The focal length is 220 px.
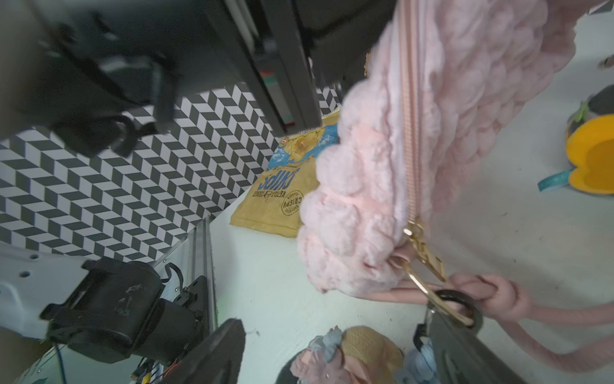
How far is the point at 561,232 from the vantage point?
6.54 inches

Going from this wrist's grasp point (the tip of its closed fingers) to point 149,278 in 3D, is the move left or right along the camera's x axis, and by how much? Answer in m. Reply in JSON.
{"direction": "left", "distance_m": 0.194}

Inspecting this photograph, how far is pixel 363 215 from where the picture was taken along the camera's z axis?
86 millimetres

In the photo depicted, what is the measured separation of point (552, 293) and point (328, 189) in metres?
0.180

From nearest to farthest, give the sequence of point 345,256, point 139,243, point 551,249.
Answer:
point 345,256 → point 551,249 → point 139,243

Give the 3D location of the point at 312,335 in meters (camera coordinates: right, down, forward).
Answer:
(-0.005, 0.128, 0.214)

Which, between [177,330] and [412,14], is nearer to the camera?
[412,14]

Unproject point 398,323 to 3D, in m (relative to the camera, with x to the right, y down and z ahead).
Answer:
(0.069, 0.100, 0.184)

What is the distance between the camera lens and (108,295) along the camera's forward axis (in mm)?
215

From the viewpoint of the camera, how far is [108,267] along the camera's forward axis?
0.731ft

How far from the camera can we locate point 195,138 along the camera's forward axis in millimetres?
479

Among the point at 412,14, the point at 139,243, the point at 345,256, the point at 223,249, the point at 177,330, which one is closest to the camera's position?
the point at 412,14

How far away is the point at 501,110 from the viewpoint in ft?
0.338

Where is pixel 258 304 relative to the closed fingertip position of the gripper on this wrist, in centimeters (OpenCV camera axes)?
(-7.5, 7.6, 17.7)

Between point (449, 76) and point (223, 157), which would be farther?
point (223, 157)

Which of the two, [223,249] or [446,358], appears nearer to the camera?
[446,358]

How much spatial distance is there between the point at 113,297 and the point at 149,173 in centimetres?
32.5

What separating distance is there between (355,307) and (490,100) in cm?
18.6

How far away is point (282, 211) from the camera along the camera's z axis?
0.342 meters

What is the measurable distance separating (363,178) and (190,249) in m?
0.483

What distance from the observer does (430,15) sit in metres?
0.067

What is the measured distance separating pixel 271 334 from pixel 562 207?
29.4cm

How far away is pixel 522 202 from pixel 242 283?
1.103 feet

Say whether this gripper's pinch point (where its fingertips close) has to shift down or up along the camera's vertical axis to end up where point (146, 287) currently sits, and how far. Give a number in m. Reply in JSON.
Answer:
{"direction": "down", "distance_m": 0.042}

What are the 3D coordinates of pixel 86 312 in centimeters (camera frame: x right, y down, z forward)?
(-21.9, 10.1, 20.2)

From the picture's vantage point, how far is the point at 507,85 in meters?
0.095

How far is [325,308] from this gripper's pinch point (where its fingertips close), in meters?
0.142
